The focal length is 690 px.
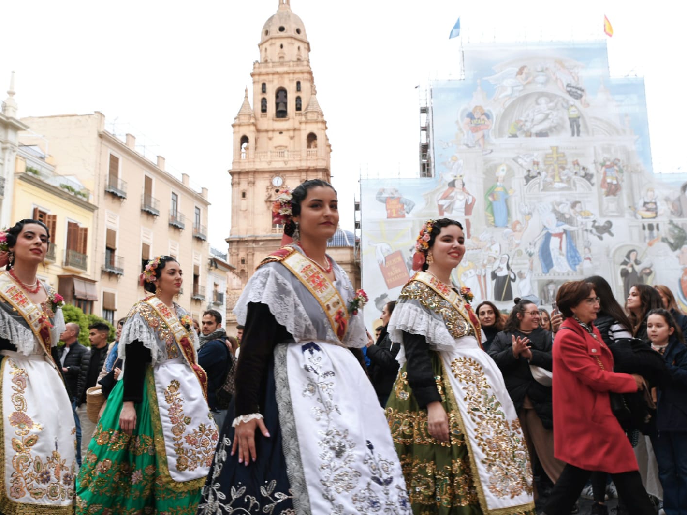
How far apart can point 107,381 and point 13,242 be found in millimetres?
1411

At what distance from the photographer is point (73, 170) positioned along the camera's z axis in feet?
87.8

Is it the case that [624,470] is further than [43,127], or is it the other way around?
[43,127]

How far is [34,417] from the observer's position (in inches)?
142

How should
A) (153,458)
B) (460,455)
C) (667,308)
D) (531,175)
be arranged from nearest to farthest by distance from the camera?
(460,455) < (153,458) < (667,308) < (531,175)

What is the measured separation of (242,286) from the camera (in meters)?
42.8

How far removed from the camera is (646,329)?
202 inches

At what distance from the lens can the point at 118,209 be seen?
27980 millimetres

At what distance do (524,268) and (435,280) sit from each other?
2270cm

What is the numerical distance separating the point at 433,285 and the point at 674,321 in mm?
2204

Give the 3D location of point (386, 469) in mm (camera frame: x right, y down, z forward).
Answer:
(152, 751, 2439)

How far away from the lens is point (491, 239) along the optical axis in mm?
25880

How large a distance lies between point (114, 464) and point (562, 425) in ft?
8.82

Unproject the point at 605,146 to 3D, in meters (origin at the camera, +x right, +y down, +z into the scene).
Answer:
(10.30, -4.39, 27.27)

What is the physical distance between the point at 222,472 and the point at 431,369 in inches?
55.1

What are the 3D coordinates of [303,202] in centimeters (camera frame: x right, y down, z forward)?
(-16, -23, 285)

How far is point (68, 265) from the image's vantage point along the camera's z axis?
79.2ft

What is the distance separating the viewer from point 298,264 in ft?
9.07

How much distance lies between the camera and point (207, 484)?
8.30 ft

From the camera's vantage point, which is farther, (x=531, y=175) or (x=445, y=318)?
(x=531, y=175)

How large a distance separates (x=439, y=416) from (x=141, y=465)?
6.35 feet

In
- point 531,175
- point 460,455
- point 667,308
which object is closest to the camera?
point 460,455

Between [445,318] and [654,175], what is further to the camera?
[654,175]
